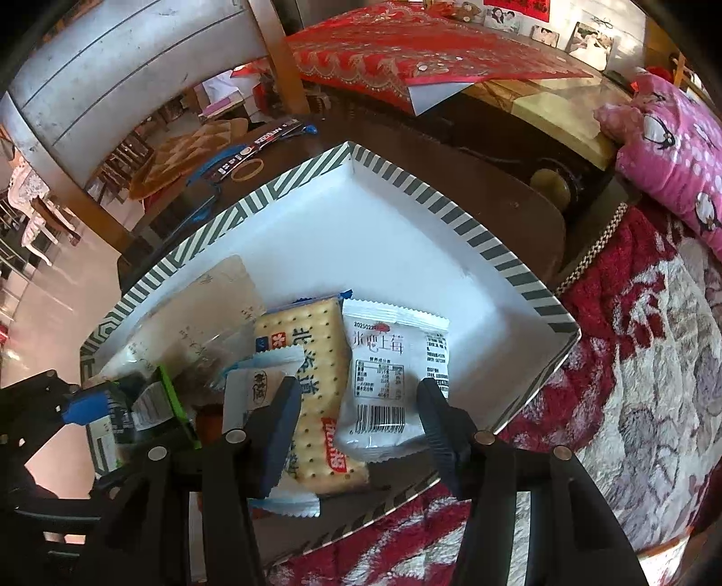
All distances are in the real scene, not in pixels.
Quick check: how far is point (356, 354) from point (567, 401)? approximately 5.7 inches
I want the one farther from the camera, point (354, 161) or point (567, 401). point (354, 161)
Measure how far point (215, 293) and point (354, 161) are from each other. approximately 6.4 inches
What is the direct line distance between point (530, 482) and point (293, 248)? approximately 8.1 inches
